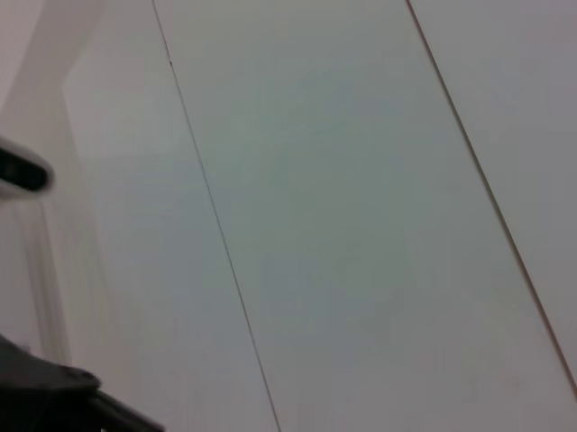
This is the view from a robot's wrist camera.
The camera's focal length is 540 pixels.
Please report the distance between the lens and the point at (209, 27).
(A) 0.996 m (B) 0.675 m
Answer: (B)
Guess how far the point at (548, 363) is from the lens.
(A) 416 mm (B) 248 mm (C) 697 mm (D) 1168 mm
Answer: (A)
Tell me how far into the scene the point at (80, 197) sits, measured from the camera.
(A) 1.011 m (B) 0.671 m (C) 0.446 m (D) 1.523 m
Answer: (A)
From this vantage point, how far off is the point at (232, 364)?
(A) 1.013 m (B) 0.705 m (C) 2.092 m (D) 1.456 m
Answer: (B)
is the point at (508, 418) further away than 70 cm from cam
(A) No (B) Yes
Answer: (A)
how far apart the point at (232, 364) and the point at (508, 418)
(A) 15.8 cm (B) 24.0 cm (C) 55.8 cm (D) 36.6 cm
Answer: (D)
